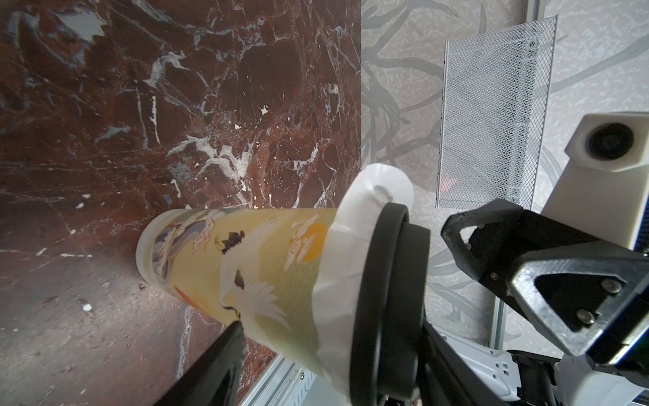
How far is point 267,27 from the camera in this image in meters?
0.272

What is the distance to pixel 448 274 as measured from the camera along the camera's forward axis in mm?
668

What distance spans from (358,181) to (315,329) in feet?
0.183

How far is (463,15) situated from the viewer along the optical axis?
0.551 meters

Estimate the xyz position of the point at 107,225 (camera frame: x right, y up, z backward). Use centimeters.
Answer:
(-13.9, -1.4, -14.7)

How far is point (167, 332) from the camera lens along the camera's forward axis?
185mm

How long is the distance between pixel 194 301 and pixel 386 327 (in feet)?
0.358

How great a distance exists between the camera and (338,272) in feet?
0.268

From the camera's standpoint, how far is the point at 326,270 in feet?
0.275

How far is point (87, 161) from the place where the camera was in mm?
137

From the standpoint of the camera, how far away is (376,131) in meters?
0.691

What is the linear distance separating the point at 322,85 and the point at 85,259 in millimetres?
382

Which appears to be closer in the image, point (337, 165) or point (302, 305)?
point (302, 305)

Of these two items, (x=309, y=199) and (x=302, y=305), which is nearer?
(x=302, y=305)

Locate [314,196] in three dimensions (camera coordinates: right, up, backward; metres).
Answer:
(-0.015, 0.010, -0.402)

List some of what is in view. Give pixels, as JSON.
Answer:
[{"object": "leak-proof paper", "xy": [371, 185]}]

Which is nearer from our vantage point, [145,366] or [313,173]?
[145,366]

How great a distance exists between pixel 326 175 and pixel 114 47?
1.095ft
